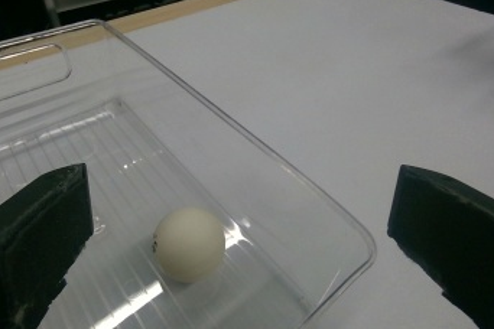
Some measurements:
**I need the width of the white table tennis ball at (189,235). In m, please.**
About 0.037 meters

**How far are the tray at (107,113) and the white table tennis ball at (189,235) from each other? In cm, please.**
About 17.8 centimeters

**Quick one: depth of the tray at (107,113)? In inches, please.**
About 11.6 inches

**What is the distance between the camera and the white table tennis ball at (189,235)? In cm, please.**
About 16.3 centimeters

